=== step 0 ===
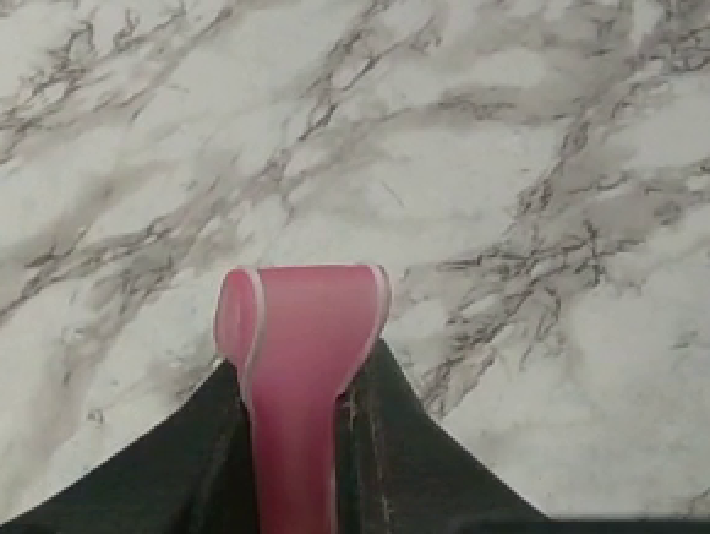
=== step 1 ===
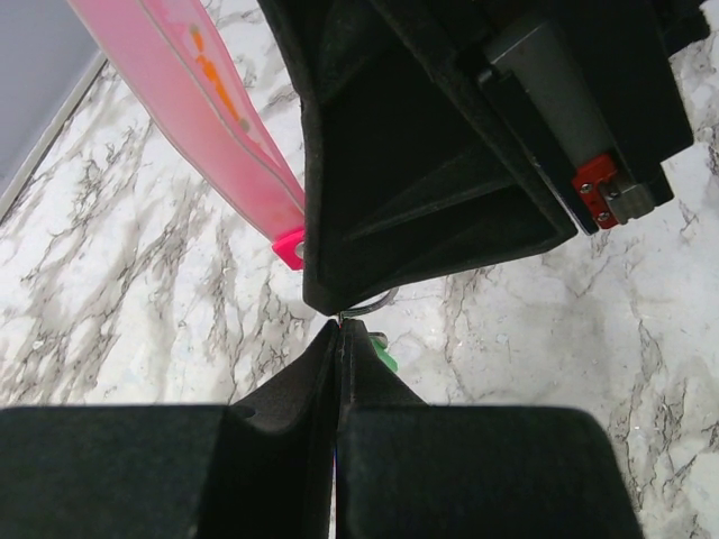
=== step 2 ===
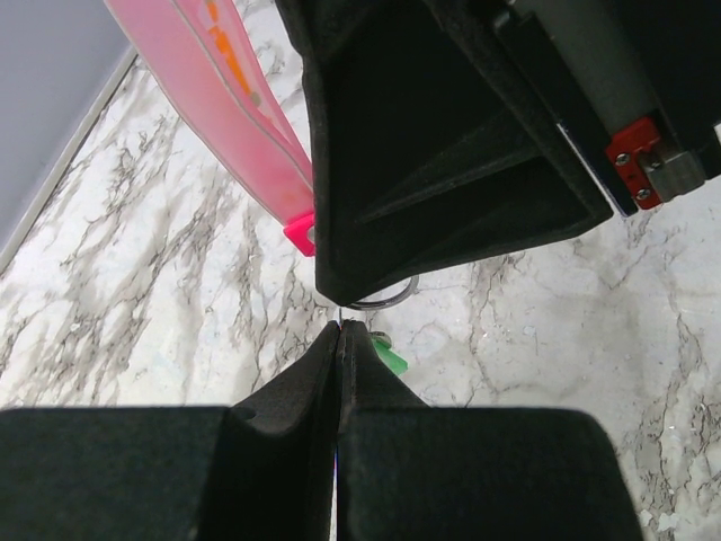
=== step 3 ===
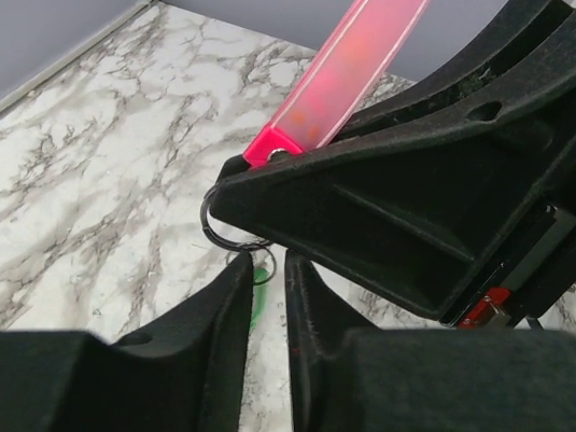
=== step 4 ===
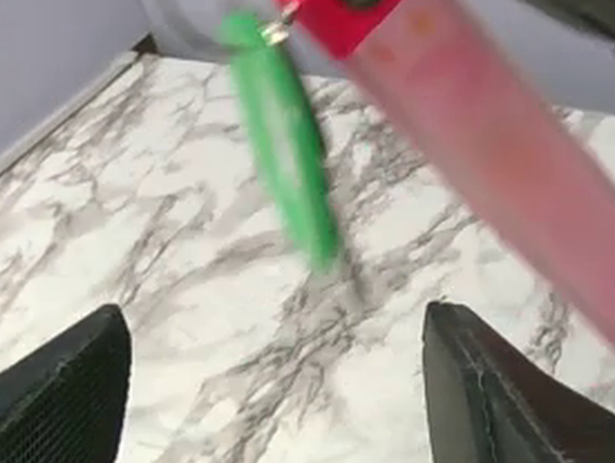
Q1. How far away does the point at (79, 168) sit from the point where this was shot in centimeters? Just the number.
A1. 73.6

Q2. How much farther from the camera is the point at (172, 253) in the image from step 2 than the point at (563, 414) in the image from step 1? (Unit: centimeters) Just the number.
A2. 38.2

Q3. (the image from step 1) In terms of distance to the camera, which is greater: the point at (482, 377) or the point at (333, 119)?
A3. point at (482, 377)

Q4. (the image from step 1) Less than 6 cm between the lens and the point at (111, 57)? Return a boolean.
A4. false

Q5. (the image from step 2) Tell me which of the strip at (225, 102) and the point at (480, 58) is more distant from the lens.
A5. strip at (225, 102)

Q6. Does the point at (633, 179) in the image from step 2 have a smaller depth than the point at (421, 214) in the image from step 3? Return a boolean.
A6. true

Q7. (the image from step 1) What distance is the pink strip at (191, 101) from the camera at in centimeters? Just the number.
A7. 10.1

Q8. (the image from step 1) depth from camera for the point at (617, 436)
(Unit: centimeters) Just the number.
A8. 26.1

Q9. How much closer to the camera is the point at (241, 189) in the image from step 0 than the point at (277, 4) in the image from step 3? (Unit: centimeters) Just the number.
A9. 15.4

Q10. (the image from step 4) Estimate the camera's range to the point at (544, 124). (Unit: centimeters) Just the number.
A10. 12.2

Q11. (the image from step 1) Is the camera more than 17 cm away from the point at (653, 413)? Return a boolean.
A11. true

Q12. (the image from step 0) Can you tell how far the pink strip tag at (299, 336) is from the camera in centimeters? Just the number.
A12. 11.0

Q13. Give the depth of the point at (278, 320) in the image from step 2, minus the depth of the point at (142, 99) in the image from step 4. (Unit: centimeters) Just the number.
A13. -45.0

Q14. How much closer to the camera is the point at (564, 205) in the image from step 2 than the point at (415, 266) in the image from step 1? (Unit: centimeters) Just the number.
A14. 3.2

